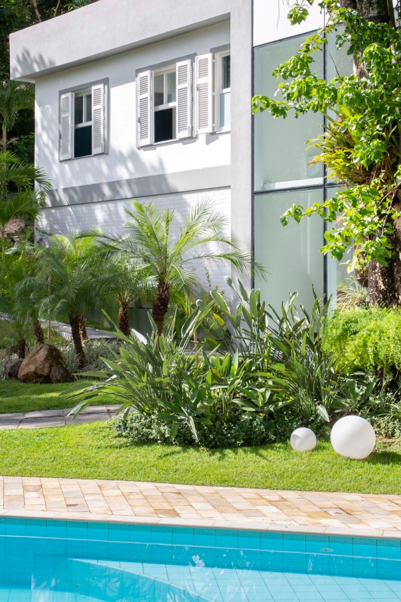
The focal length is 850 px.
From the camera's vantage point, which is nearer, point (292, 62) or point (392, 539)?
point (392, 539)

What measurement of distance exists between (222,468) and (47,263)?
5.78 m

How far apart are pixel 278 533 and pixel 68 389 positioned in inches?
213

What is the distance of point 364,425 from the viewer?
23.6ft

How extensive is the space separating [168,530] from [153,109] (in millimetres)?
11908

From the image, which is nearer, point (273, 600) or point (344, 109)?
point (273, 600)

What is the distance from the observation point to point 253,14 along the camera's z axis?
13.1 m

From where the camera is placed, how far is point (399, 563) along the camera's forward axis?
5416 mm

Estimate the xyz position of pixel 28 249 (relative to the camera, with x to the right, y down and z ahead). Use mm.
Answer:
(-2723, -821, 13312)

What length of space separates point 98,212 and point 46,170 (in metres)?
2.30

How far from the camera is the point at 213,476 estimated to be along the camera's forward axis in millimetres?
6991

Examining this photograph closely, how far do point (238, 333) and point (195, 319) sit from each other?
51 centimetres

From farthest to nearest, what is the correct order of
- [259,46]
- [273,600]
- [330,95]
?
[259,46] > [330,95] > [273,600]

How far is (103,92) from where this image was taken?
17.5 meters

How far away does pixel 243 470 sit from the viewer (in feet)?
23.4

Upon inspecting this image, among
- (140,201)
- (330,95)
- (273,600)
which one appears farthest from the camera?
(140,201)

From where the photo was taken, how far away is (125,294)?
1258 cm

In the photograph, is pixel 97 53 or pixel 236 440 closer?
pixel 236 440

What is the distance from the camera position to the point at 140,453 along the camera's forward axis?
7628mm

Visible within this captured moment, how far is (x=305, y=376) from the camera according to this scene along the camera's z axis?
8.05m

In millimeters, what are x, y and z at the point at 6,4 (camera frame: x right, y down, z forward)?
(-6523, -9969, 27657)

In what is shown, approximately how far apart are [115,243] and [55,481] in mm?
7047

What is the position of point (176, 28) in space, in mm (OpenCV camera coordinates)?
(-426, -4972, 15156)
